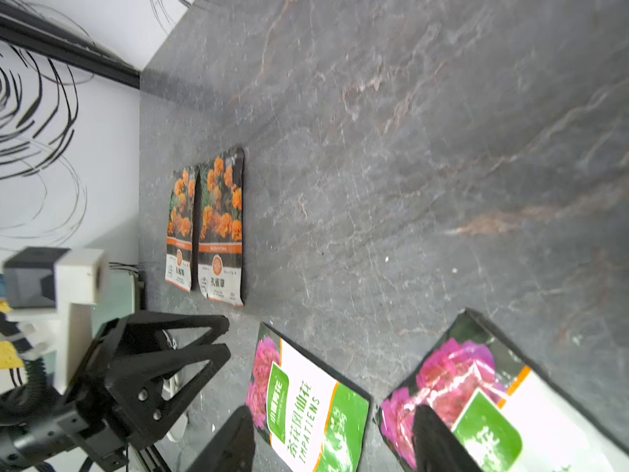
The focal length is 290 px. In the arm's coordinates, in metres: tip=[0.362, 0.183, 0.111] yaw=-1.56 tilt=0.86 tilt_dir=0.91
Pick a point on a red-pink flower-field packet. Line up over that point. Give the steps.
Red-pink flower-field packet: pixel (552, 461)
Where the gripper would land: (448, 353)
Offset right in the picture ≈ 0.048 m
Offset up in the picture ≈ -0.039 m
Picture right, in the arm's axes = (cos(yaw), sin(yaw)) = (cos(-1.56), sin(-1.56)) = (0.011, -1.000)
Picture up, in the arm's axes = (-sin(yaw), cos(yaw)) = (1.000, 0.011)
Move = offset right * picture right + offset up * picture up = 0.048 * (0.011, -1.000) + (-0.039) * (1.000, 0.011) = (-0.038, -0.048) m
Target = tip + move = (0.362, 0.183) + (-0.038, -0.048) = (0.324, 0.135) m
Distance to move = sqrt((-0.038)^2 + (-0.048)^2) = 0.061 m
Lined up before the move (within 0.02 m)? 0.061 >= 0.02, so no
